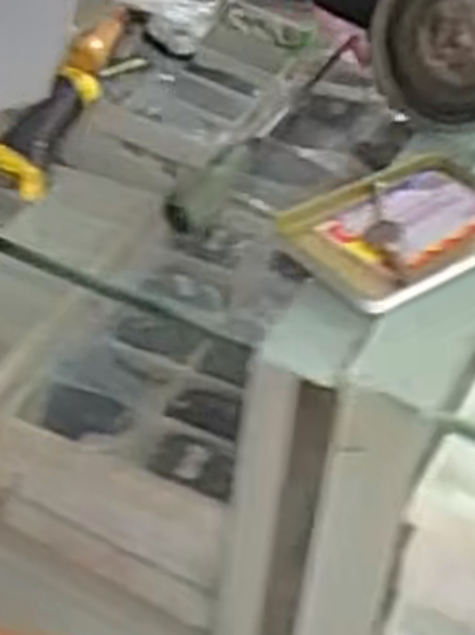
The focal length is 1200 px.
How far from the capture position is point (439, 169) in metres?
0.726

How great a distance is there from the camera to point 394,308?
626 mm

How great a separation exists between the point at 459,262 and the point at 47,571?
37.1 centimetres

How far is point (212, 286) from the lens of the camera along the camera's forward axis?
858mm

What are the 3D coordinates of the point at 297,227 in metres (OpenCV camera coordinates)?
(0.033, -0.051, 0.678)

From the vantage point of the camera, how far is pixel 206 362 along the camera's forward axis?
814 mm

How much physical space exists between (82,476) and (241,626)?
0.434ft

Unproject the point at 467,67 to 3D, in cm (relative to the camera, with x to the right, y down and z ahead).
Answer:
(14.1, -15.3, 73.7)

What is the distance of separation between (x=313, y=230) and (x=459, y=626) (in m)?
0.240

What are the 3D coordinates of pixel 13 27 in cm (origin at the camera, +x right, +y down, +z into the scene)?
(-17.4, -22.5, 90.8)

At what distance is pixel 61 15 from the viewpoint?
0.876m

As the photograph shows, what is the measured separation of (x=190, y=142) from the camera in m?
0.927

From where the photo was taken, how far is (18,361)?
79.8 centimetres

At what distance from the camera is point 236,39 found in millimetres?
1066

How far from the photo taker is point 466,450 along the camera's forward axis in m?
0.738

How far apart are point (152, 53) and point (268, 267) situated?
0.559 feet
